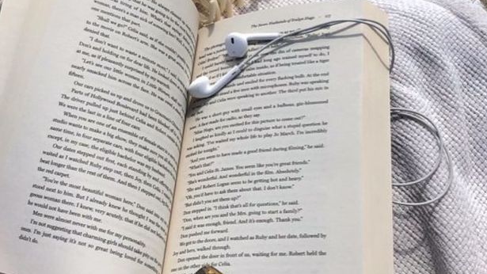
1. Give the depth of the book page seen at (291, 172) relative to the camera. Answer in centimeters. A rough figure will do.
Roughly 69 cm.
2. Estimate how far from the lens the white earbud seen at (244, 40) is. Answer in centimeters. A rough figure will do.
Roughly 74 cm.
